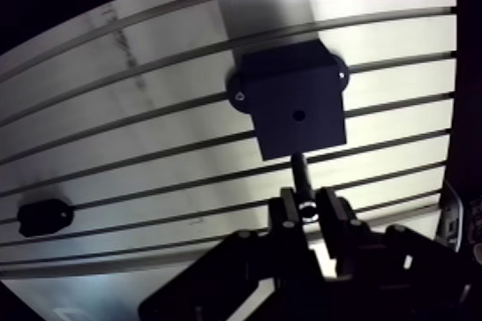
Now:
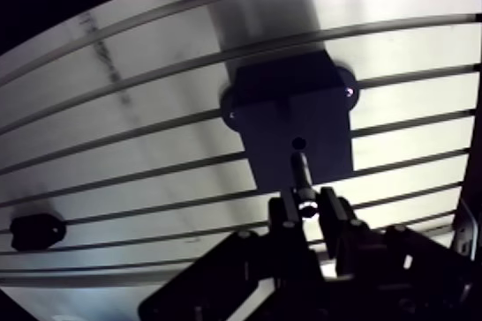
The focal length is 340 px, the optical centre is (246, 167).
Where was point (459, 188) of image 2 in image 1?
[443, 167]
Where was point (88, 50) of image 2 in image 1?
[108, 38]
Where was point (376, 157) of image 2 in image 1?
[365, 137]
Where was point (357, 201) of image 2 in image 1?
[347, 180]
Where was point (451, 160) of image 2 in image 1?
[433, 140]
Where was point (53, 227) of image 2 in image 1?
[61, 212]
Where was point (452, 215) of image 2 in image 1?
[438, 194]
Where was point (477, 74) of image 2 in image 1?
[454, 60]
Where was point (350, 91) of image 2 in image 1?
[341, 75]
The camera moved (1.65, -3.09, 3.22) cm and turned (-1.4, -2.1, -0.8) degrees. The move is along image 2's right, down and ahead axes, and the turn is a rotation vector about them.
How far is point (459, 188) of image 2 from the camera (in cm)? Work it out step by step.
In image 1: (443, 167)
Lens distortion: too large to triangulate
Estimated depth ≈ 35.0 cm
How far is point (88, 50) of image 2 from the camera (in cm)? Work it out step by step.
In image 1: (108, 38)
Lens distortion: too large to triangulate
Estimated depth ≈ 25.3 cm
